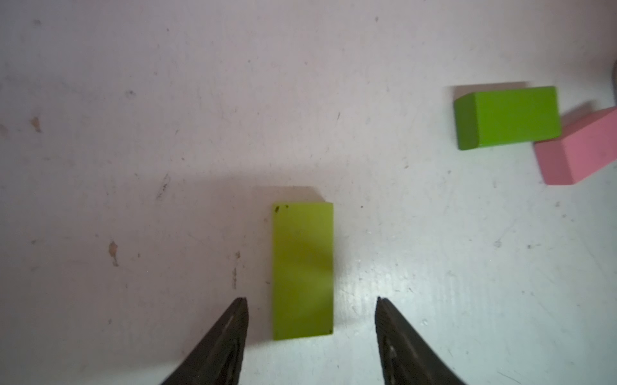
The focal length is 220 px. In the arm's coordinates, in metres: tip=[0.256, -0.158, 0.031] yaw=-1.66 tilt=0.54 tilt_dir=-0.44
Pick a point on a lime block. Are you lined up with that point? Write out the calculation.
Lime block: pixel (302, 266)
Going straight down, the gripper lands at: (307, 304)
Offset right in the image ≈ -0.002 m
Offset up in the image ≈ 0.016 m
Image right, in the arm's axes = (cos(yaw), sin(yaw)) = (cos(-1.66), sin(-1.66)) = (-0.089, -0.996)
Image up, in the arm's axes = (-sin(yaw), cos(yaw)) = (0.996, -0.089)
Move = offset right × image right + offset up × image up = -0.002 × (-0.089, -0.996) + 0.016 × (0.996, -0.089) = (0.016, 0.001) m
New position = tip + move = (0.256, -0.158) + (0.016, 0.001) = (0.272, -0.157) m
Distance to move = √(0.016² + 0.001²) = 0.016 m
Lined up (within 0.02 m)? 0.016 < 0.02, so yes
